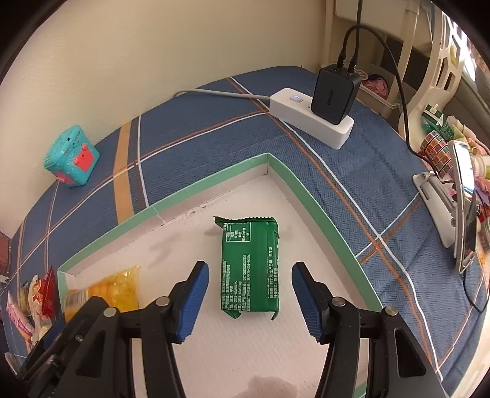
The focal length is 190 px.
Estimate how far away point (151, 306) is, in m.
0.07
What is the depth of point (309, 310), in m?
0.08
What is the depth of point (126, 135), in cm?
25.8
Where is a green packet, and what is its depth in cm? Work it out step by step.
Pixel: (249, 246)
Opposite edges: (221, 268), (277, 268)
Size in pixels = 277 − 221 = 56 px
Physical size ≈ 3.9 cm
Depth = focal length × physical size ÷ size in pixels = 190 × 3.9 ÷ 56 = 13.2 cm
